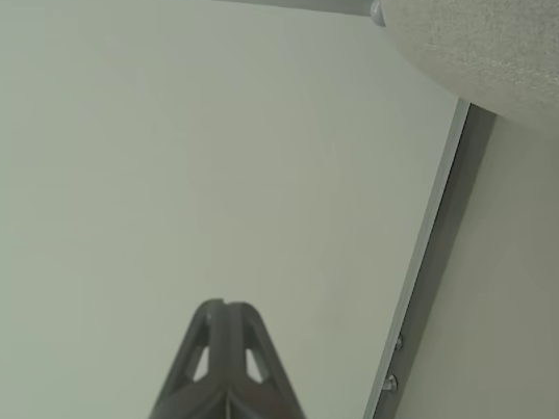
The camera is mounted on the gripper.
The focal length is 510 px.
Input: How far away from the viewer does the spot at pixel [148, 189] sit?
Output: 0.763 m
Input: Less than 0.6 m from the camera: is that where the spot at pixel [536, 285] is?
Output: no
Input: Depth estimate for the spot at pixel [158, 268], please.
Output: 0.811 m
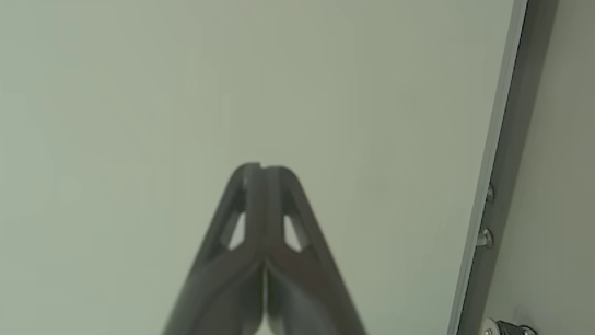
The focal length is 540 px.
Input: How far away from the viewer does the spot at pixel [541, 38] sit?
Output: 0.863 m
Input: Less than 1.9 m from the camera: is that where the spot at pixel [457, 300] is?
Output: yes
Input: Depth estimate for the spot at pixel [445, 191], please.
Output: 0.943 m
